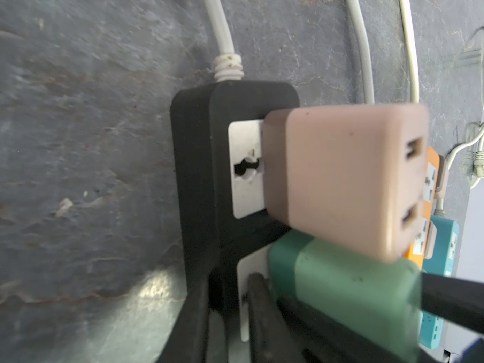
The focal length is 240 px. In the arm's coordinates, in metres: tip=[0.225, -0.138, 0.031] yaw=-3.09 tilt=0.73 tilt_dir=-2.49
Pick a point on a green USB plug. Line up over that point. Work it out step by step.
Green USB plug: at (347, 287)
Where the gripper would land: (221, 291)
Error right in the image ≈ 0.020 m
Error up in the image ≈ 0.014 m
Image right, in the arm's axes = (cos(yaw), sin(yaw)) = (cos(-3.09), sin(-3.09)) = (-0.999, -0.052)
Image up, in the arm's axes = (-sin(yaw), cos(yaw)) = (0.052, -0.999)
Move = error right × image right + error up × image up = 0.020 × (-0.999, -0.052) + 0.014 × (0.052, -0.999) = (-0.019, -0.015) m
Target = tip + move = (0.225, -0.138) + (-0.019, -0.015) = (0.206, -0.153) m
Length of the move = √((-0.019)² + (-0.015)²) = 0.024 m
Lined up to begin with (within 0.02 m)? 0.024 ≥ 0.02, so no
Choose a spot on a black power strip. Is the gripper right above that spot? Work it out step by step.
Black power strip: at (198, 175)
Where the gripper would land: (221, 291)
Error right in the image ≈ -0.008 m
Error up in the image ≈ 0.043 m
Image right, in the arm's axes = (cos(yaw), sin(yaw)) = (cos(-3.09), sin(-3.09)) = (-0.999, -0.052)
Image up, in the arm's axes = (-sin(yaw), cos(yaw)) = (0.052, -0.999)
Move = error right × image right + error up × image up = -0.008 × (-0.999, -0.052) + 0.043 × (0.052, -0.999) = (0.010, -0.043) m
Target = tip + move = (0.225, -0.138) + (0.010, -0.043) = (0.235, -0.181) m
Length of the move = √(0.010² + (-0.043)²) = 0.044 m
Lined up (within 0.02 m)? 0.044 ≥ 0.02, so no
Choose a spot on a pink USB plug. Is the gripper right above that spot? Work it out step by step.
Pink USB plug: at (347, 181)
Where the gripper would land: (221, 291)
Error right in the image ≈ 0.013 m
Error up in the image ≈ 0.045 m
Image right, in the arm's axes = (cos(yaw), sin(yaw)) = (cos(-3.09), sin(-3.09)) = (-0.999, -0.052)
Image up, in the arm's axes = (-sin(yaw), cos(yaw)) = (0.052, -0.999)
Move = error right × image right + error up × image up = 0.013 × (-0.999, -0.052) + 0.045 × (0.052, -0.999) = (-0.011, -0.046) m
Target = tip + move = (0.225, -0.138) + (-0.011, -0.046) = (0.214, -0.184) m
Length of the move = √((-0.011)² + (-0.046)²) = 0.047 m
Lined up (within 0.02 m)? 0.047 ≥ 0.02, so no
